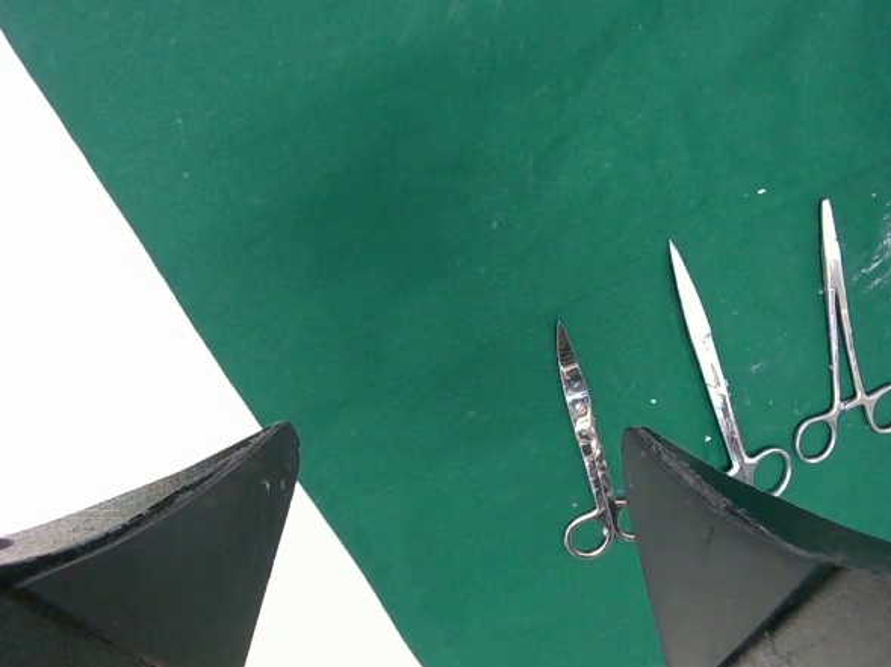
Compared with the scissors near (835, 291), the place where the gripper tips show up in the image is lower.
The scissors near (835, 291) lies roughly 23.0 centimetres from the fingertips.
